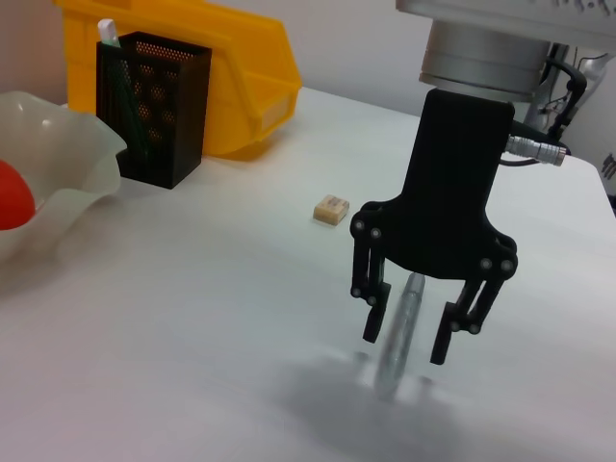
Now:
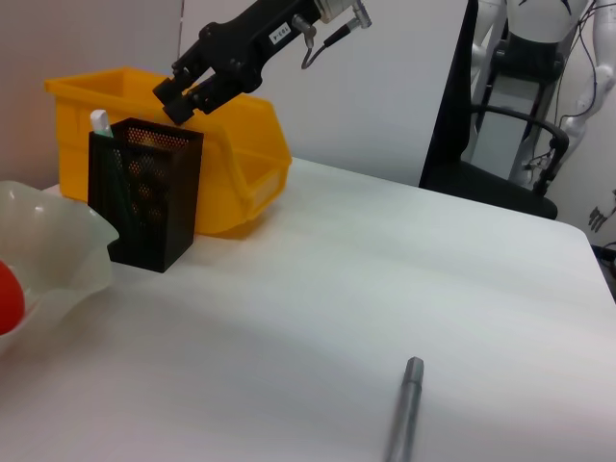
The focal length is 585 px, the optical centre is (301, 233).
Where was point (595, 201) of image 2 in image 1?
[610, 148]
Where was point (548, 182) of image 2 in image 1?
[562, 127]
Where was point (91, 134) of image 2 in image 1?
[99, 44]
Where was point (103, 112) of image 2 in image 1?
[110, 21]
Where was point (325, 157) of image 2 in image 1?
[336, 87]
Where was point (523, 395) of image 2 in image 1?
[522, 311]
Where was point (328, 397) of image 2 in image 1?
[331, 306]
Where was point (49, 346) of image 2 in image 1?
[60, 250]
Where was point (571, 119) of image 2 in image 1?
[590, 62]
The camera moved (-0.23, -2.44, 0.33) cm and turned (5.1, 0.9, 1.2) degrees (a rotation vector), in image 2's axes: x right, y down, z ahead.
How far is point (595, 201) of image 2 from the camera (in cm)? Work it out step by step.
Same point in image 1: (610, 148)
Lens distortion: small
With the camera's turn undone = (610, 148) rotated by (-5.1, -0.9, -1.2) degrees = (594, 195)
Parallax in y = 195 - 201 = -6 px, too small to triangulate
Depth ≈ 257.3 cm
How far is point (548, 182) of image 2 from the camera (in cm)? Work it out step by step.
Same point in image 1: (562, 127)
Lens distortion: small
With the camera's turn undone = (562, 127) rotated by (-5.1, -0.9, -1.2) degrees = (546, 175)
Parallax in y = 175 - 182 = -7 px, too small to triangulate
Depth ≈ 207.1 cm
